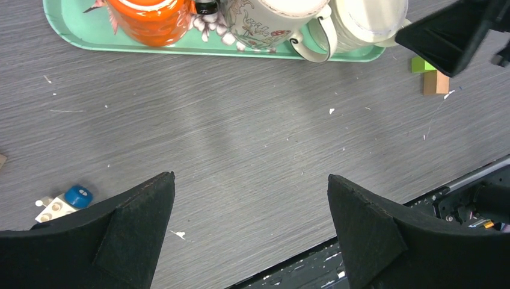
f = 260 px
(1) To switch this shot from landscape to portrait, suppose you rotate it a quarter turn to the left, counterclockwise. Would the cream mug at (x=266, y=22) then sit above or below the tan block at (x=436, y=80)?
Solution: below
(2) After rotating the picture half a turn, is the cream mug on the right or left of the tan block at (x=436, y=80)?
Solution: right
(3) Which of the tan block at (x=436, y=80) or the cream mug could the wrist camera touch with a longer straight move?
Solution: the tan block
